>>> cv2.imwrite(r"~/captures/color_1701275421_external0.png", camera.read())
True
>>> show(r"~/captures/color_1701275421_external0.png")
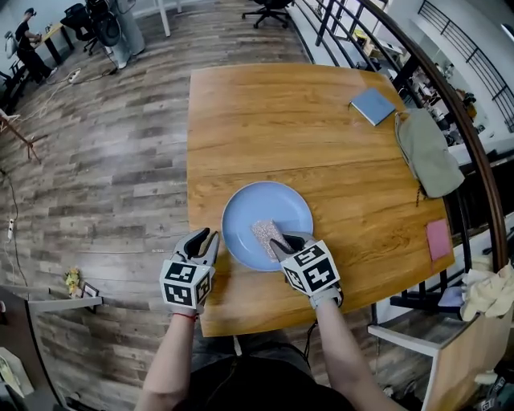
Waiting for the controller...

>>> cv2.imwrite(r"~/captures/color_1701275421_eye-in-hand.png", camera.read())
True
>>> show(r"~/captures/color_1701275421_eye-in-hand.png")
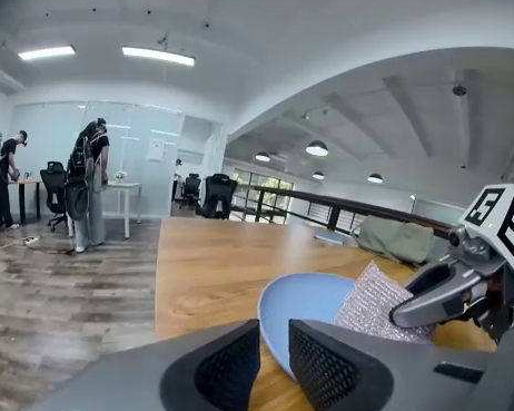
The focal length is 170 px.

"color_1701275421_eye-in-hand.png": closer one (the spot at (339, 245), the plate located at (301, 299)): plate located at (301, 299)
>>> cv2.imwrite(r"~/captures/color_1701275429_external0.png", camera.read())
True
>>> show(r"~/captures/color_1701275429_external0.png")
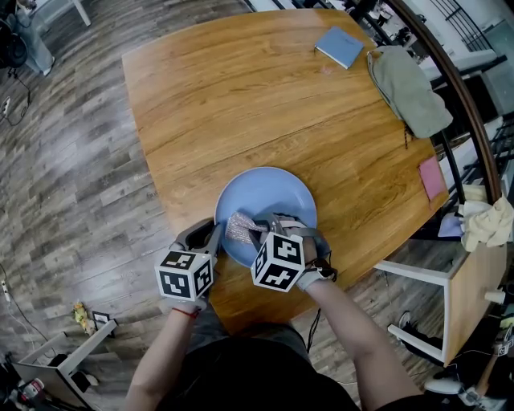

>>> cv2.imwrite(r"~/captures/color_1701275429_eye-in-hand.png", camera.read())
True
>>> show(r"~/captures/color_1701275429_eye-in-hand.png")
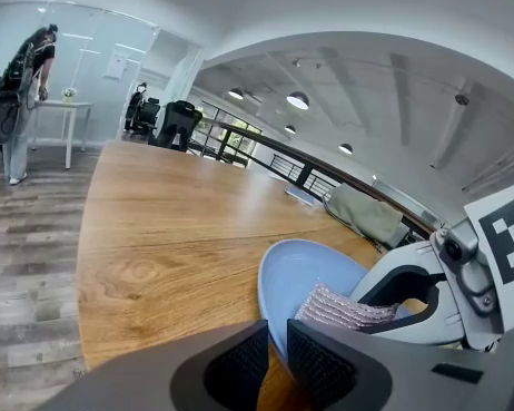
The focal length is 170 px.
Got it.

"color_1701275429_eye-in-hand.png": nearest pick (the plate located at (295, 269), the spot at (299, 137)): plate located at (295, 269)
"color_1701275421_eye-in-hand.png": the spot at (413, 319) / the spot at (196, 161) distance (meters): 6.18
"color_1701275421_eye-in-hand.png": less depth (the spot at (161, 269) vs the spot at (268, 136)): spot at (161, 269)
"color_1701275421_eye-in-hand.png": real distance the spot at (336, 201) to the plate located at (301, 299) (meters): 1.12
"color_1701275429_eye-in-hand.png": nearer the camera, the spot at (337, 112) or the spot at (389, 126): spot at (389, 126)
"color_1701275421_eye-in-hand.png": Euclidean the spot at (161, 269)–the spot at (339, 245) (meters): 0.68
